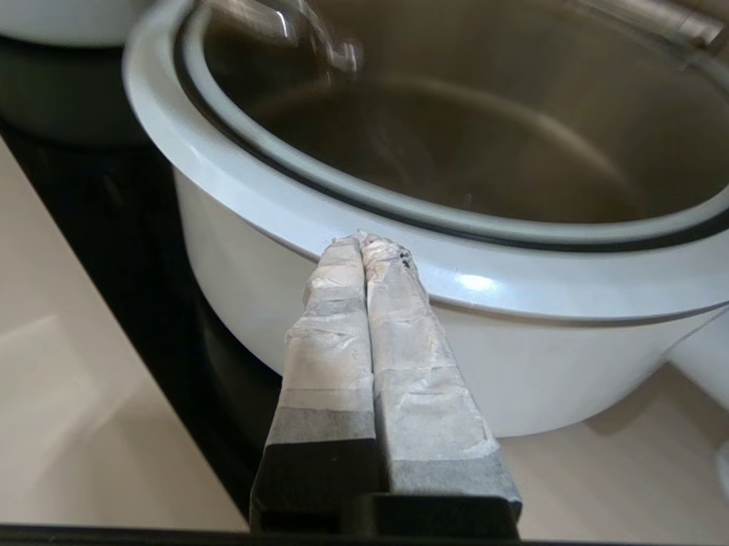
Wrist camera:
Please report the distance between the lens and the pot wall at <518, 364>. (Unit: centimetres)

19.8 cm.

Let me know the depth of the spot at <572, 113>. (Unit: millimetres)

371 mm.

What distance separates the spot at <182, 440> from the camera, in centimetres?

22.5 cm.

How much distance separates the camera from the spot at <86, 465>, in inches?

8.2 in.

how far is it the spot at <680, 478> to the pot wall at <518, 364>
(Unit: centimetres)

12.7 cm.

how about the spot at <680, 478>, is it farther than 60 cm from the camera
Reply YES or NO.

NO.

